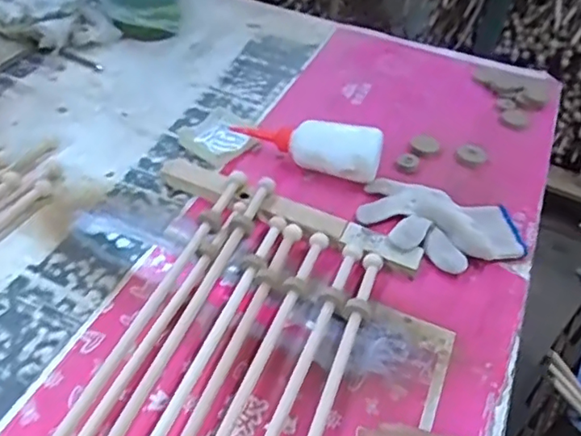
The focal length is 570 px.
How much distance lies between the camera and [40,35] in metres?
0.768

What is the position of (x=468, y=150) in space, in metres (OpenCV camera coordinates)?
(0.213, -0.080, 0.684)

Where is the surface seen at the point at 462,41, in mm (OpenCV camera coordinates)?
(474, -485, 1575)

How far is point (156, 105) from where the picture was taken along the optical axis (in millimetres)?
738

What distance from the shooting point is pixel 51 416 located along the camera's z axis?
1.440ft

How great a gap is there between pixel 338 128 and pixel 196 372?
0.305 meters

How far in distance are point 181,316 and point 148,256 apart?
83 millimetres

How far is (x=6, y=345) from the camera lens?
0.480 meters

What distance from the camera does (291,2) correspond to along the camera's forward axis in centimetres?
145.2

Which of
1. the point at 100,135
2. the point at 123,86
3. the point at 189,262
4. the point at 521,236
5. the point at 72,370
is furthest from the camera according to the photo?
the point at 123,86

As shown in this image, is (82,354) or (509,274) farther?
(509,274)

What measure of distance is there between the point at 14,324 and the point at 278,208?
0.266m

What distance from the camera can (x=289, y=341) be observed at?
1.629 ft

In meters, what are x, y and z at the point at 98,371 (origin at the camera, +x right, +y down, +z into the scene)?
(-0.156, 0.124, 0.465)

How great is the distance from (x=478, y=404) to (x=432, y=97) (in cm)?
45.0

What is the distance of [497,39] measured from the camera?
1481mm

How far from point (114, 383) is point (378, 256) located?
265mm

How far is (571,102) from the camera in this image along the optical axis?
1433mm

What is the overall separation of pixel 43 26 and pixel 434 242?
0.590m

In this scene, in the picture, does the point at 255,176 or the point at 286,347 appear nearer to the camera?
the point at 286,347

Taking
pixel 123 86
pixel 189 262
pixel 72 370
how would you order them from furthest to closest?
pixel 123 86
pixel 189 262
pixel 72 370

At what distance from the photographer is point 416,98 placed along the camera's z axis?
79.4cm

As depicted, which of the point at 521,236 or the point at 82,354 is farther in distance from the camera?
the point at 521,236
